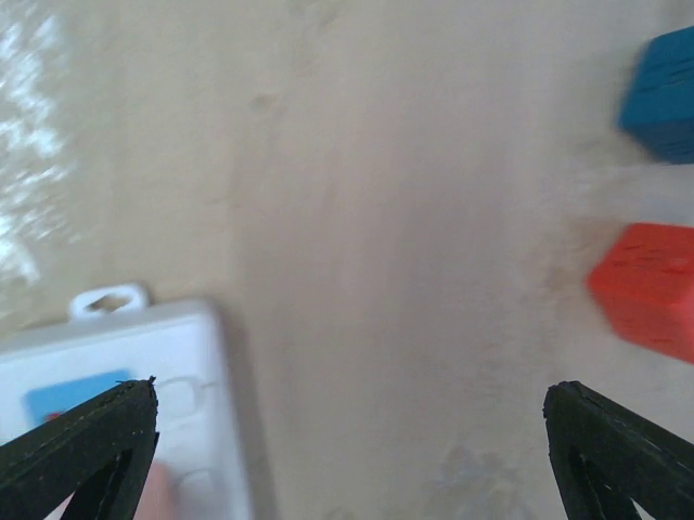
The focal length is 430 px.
distance camera to the surface at (x=90, y=491) (centimeters):
8.0
measured depth of the surface at (x=117, y=420) (centimeters):
8.0
depth of the surface at (x=179, y=46) (centimeters):
17.0
lens-to-surface at (x=492, y=137) distance (centimeters):
23.2
less depth (the surface at (x=201, y=260) vs the surface at (x=21, y=346)):
surface at (x=21, y=346)
depth to the surface at (x=264, y=289) (centimeters):
20.0
